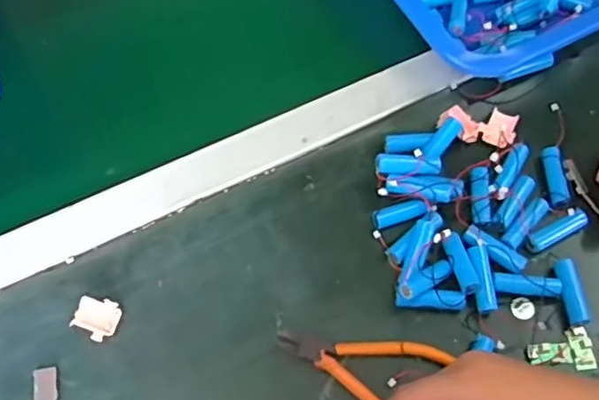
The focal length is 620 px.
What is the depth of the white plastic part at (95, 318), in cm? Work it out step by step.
Opposite edges: (75, 310), (117, 328)
Real span ≈ 3.2 cm
Span in pixels = sqrt((117 - 75)^2 + (328 - 310)^2) = 46 px
Distance from the camera = focal length * real span / span in pixels = 620 * 3.2 / 46 = 43.1 cm
